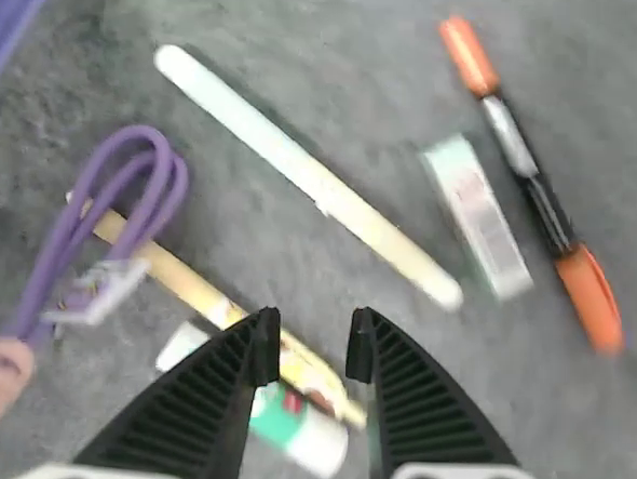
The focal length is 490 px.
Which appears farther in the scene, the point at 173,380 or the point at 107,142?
the point at 107,142

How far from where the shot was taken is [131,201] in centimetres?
19.0

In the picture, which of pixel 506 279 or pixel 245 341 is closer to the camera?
pixel 245 341

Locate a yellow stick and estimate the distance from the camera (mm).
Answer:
(198,291), 188 mm

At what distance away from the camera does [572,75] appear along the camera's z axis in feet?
0.634

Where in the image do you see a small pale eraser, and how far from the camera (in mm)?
[473,216], 182 mm

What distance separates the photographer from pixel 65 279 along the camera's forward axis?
0.630ft

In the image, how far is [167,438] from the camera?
0.277ft

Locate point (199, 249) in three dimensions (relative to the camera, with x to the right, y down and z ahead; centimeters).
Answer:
(-4.8, 0.4, 19.5)

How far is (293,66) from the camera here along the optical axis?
7.37 inches

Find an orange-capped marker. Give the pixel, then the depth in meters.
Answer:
(527, 180), 0.191 meters

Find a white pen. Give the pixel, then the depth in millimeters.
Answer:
[301, 174], 184 millimeters

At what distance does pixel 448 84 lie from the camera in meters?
0.191

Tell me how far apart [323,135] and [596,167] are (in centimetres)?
11.2

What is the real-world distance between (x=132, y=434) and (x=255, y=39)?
0.149 meters

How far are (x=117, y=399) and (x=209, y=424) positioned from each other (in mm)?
133

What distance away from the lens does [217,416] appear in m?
0.092

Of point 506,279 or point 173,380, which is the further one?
point 506,279

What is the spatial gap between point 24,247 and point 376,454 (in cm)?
16.7

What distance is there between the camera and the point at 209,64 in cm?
18.6

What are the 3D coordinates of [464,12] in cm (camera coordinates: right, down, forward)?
(5.6, -8.7, 18.8)

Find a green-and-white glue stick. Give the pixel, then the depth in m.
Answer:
(295, 423), 0.190 m
